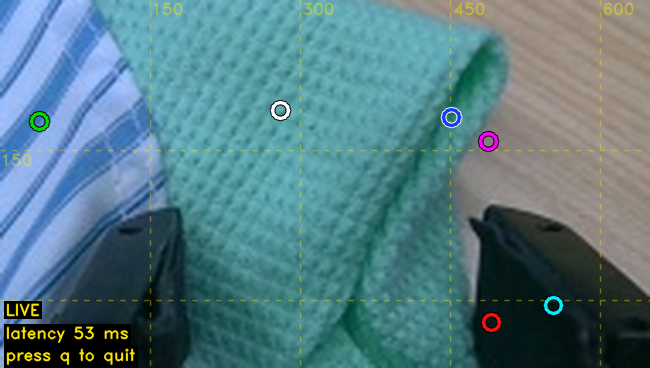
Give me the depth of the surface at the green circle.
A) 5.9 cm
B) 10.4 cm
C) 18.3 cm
B
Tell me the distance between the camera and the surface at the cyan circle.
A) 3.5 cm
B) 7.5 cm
B
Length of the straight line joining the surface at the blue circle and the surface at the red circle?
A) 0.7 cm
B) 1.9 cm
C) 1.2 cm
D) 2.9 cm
D
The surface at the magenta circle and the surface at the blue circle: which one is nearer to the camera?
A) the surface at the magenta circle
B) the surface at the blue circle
B
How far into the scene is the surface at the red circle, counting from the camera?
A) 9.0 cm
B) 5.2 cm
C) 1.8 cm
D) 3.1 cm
A
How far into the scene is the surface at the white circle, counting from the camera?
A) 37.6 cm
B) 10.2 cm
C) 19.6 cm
B
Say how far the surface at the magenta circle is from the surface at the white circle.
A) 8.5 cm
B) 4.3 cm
B
